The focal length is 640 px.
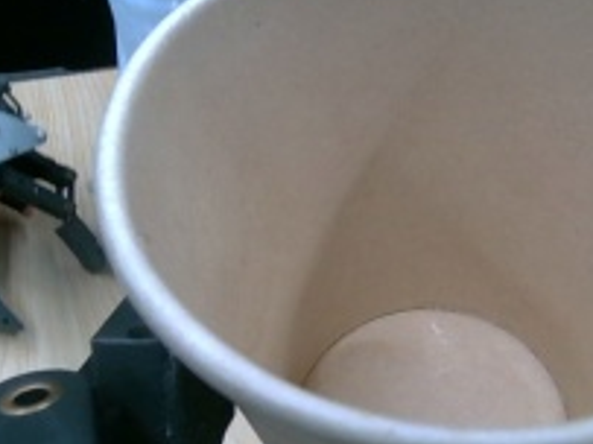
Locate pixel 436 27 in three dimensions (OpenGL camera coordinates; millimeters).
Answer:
(20, 27, -87)

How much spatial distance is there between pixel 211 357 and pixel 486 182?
6.6 centimetres

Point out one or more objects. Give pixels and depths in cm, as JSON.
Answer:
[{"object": "cup", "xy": [460, 232], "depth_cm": 11.1}]

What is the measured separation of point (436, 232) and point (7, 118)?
0.337m

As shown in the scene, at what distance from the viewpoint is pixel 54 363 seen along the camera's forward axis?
1.351 ft

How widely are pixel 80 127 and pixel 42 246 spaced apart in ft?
0.470

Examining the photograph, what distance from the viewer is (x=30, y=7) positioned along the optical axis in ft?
4.913

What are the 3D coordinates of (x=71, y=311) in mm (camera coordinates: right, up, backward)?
(-146, -59, -441)

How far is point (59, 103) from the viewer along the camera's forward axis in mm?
604

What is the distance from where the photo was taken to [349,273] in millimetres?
117

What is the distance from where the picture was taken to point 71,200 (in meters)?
0.448

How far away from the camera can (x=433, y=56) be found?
8.9 cm

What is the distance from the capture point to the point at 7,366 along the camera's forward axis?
1.344 ft

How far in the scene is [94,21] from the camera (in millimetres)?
1591
